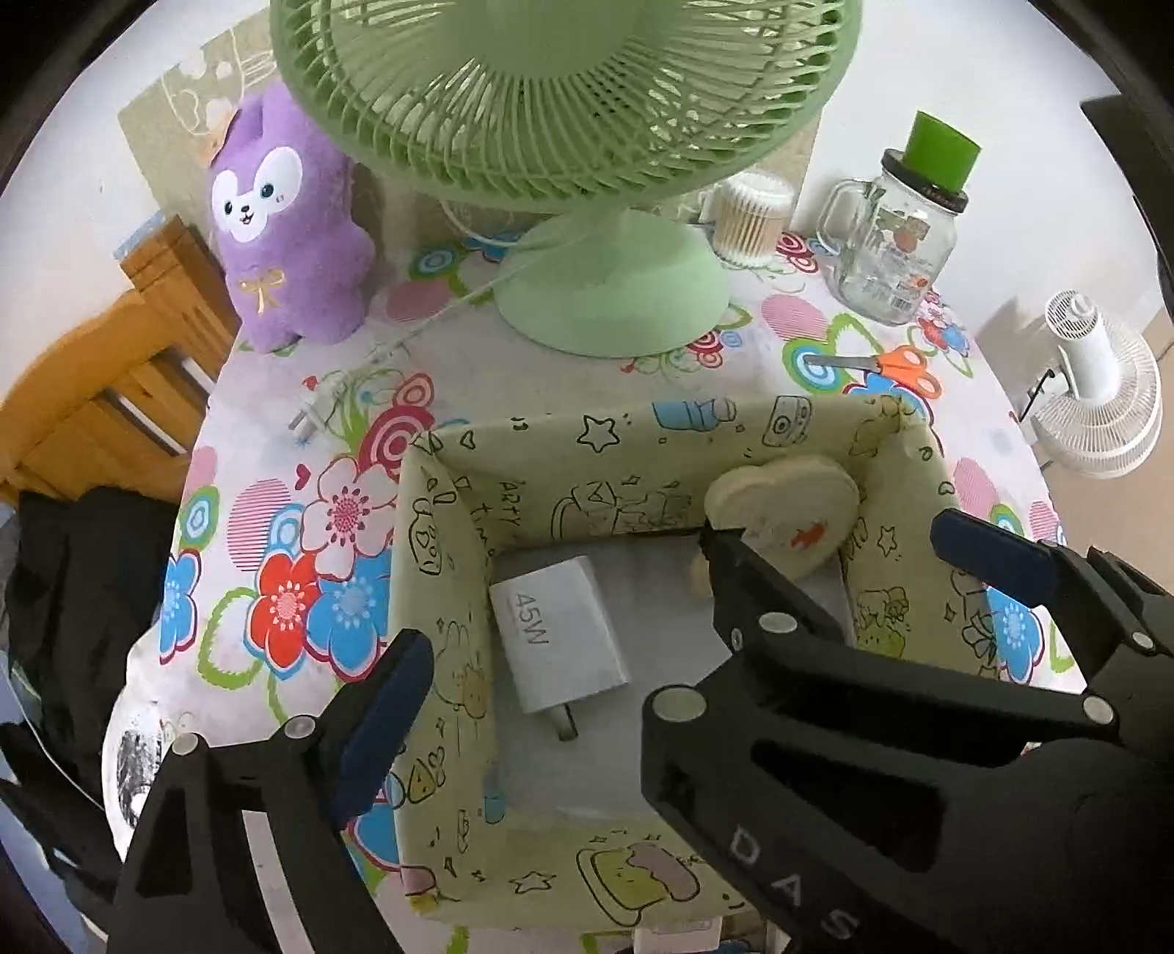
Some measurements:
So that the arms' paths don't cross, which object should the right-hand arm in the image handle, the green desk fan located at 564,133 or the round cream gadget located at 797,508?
the round cream gadget

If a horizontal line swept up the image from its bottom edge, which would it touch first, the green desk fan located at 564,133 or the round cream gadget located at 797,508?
the round cream gadget

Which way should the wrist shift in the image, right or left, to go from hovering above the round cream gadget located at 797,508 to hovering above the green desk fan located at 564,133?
left

